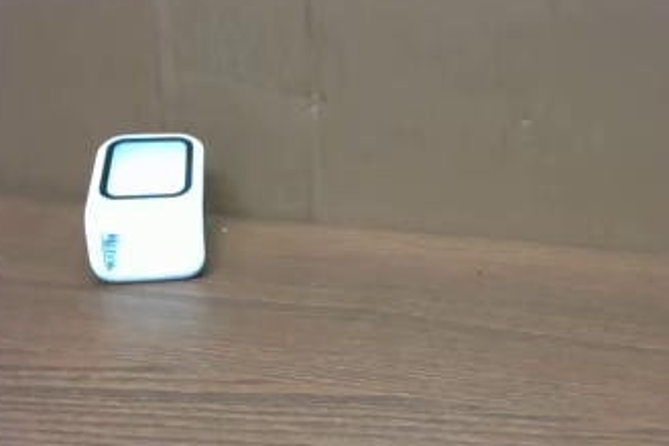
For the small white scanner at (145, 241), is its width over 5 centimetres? Yes.
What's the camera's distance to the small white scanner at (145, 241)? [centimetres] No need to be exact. The small white scanner at (145, 241) sits about 51 centimetres away.
